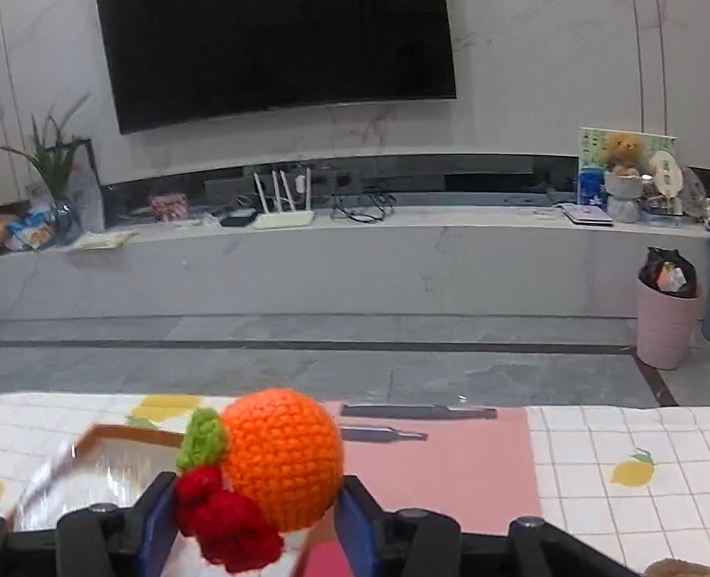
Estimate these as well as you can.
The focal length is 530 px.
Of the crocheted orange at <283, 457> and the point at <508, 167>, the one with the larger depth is the point at <508, 167>.
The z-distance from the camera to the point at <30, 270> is 183 centimeters.
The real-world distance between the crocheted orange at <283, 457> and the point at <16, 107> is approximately 233 centimeters.
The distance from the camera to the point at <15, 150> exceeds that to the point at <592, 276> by 29 centimeters.
